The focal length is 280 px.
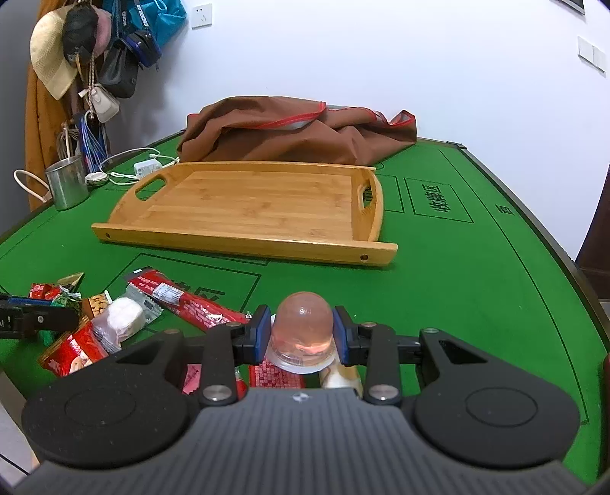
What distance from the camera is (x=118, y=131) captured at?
106.9 centimetres

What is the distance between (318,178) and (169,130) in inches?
34.35

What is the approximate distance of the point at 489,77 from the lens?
25.88 inches

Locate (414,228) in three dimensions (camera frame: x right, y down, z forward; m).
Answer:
(0.150, -0.019, 0.353)

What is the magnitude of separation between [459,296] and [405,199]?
0.222 m

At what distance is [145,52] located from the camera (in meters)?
0.635

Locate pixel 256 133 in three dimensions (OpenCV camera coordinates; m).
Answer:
(-0.080, -0.197, 0.485)

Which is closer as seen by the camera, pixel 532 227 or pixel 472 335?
pixel 472 335

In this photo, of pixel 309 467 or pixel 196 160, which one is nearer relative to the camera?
pixel 309 467

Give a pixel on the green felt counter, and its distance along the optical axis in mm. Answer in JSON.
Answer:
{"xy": [458, 285], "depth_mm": 257}

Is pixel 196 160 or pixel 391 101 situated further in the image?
pixel 391 101

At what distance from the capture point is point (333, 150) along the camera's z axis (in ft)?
1.545

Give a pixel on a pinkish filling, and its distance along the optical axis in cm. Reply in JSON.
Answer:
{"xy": [303, 327], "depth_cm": 13.2}

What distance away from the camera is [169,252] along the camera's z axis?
0.307 meters

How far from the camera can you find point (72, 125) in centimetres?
70.8

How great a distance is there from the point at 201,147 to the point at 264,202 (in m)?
0.214

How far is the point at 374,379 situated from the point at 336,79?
3.057 ft

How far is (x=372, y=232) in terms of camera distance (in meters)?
0.283

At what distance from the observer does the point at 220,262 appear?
291 mm
